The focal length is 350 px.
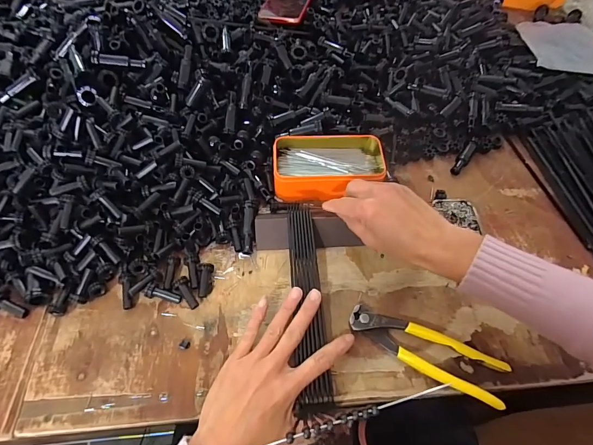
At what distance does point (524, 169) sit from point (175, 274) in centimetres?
50.2

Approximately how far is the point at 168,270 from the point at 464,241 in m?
0.319

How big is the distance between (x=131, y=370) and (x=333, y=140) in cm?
36.2

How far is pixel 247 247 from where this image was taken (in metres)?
0.419

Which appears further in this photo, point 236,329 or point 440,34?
point 440,34

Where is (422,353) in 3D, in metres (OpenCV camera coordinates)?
(0.137, 0.142, 0.375)

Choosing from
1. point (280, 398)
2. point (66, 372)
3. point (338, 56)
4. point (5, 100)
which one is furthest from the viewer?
point (338, 56)

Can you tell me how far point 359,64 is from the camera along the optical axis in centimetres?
56.0

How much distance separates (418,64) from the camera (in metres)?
0.554

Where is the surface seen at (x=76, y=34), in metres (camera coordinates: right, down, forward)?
(-0.300, -0.258, 0.481)

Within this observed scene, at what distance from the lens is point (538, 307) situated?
295mm

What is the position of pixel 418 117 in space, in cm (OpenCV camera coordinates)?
(17.9, -15.4, 50.3)

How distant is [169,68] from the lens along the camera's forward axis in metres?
0.500

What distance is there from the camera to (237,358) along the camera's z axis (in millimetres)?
346

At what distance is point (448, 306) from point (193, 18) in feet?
1.743

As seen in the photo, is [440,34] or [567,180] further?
[440,34]

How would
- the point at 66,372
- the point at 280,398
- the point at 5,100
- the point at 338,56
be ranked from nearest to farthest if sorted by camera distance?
1. the point at 280,398
2. the point at 66,372
3. the point at 5,100
4. the point at 338,56

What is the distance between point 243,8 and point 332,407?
0.625 meters

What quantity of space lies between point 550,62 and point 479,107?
0.144 meters

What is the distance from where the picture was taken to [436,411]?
403 millimetres

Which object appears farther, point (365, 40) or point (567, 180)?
point (365, 40)

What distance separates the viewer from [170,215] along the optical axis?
41.6cm

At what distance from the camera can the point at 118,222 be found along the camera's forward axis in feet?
1.300
